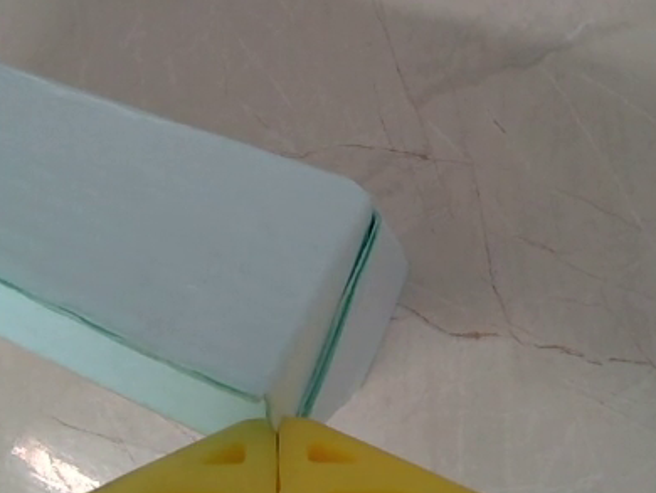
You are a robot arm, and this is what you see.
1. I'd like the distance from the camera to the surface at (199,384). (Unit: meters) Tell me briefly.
About 0.081 m.
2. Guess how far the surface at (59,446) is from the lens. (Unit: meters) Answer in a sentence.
That's 0.212 m.
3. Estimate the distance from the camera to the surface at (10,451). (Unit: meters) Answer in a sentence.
The surface at (10,451) sits about 0.215 m away.
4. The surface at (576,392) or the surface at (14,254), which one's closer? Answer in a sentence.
The surface at (14,254) is closer to the camera.
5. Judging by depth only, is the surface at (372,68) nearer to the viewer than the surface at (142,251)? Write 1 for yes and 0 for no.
0
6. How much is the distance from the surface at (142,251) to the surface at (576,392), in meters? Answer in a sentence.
My estimate is 0.142 m.
